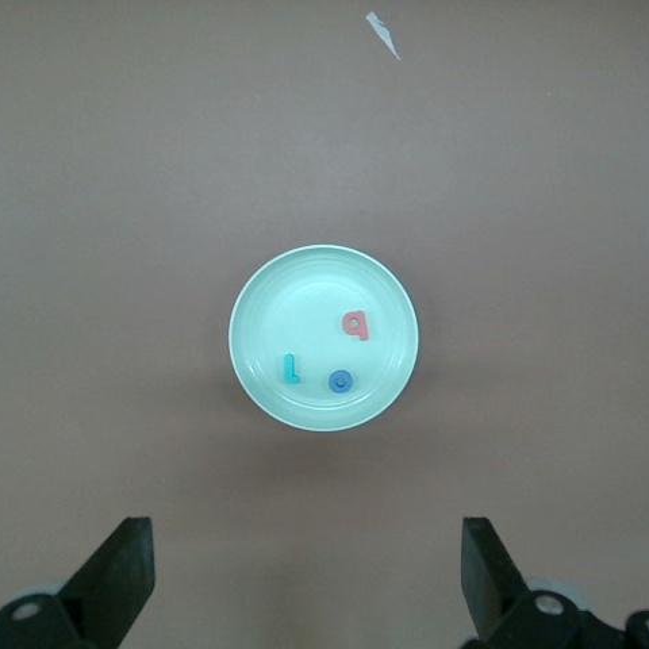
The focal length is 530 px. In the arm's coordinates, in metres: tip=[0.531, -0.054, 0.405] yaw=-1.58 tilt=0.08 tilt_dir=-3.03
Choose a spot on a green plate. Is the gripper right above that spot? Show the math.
Green plate: at (325, 330)
Going straight down, the gripper lands at: (329, 323)
Offset right in the picture ≈ -0.004 m
Offset up in the picture ≈ -0.007 m
Picture right, in the arm's axes = (cos(yaw), sin(yaw)) = (cos(-1.58), sin(-1.58)) = (-0.009, -1.000)
Picture up, in the arm's axes = (-sin(yaw), cos(yaw)) = (1.000, -0.009)
Move = offset right × picture right + offset up × picture up = -0.004 × (-0.009, -1.000) + (-0.007) × (1.000, -0.009) = (-0.007, 0.004) m
New position = tip + move = (0.531, -0.054) + (-0.007, 0.004) = (0.524, -0.050) m
Distance to move = √((-0.007)² + 0.004²) = 0.008 m
Lined up (within 0.02 m)? 0.008 < 0.02, so yes
